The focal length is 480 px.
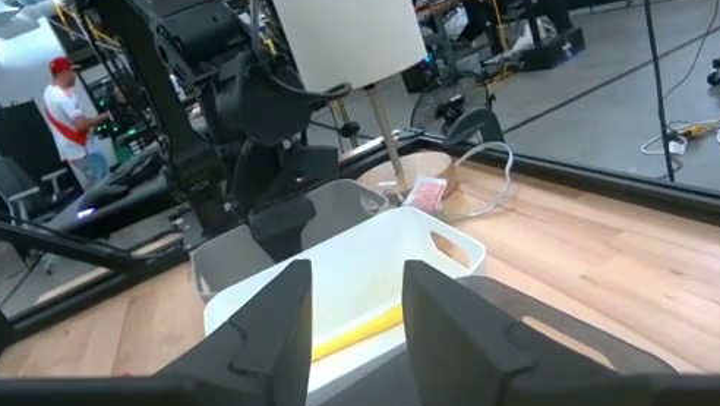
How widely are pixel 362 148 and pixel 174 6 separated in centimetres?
47.5

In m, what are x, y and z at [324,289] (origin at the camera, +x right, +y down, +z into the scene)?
(-0.030, 0.069, 0.381)

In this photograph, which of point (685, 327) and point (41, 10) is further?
point (41, 10)

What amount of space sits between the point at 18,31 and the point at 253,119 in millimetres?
5742

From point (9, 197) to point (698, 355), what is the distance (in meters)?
5.319

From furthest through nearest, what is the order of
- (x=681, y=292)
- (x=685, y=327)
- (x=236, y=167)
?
(x=236, y=167)
(x=681, y=292)
(x=685, y=327)

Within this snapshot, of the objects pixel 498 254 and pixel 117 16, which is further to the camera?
pixel 117 16

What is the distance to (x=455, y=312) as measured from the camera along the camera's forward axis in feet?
0.260

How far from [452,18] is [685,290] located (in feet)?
17.154

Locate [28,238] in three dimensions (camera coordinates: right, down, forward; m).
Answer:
(-0.491, 0.052, 0.656)

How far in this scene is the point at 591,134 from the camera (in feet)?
8.930

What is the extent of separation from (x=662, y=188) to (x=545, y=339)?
433mm

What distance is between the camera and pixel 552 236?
454 mm

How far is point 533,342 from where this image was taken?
69 mm

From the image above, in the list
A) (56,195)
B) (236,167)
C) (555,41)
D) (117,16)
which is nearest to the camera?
(236,167)

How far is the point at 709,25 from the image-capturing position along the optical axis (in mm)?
3656

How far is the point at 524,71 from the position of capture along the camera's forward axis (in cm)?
435.1

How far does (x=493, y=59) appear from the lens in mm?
4372

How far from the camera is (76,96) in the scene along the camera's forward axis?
12.975ft

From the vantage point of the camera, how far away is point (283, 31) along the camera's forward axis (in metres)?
0.617

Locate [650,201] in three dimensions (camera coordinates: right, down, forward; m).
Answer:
(0.255, -0.001, 0.442)

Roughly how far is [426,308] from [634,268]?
351 millimetres

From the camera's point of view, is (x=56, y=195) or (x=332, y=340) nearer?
(x=332, y=340)
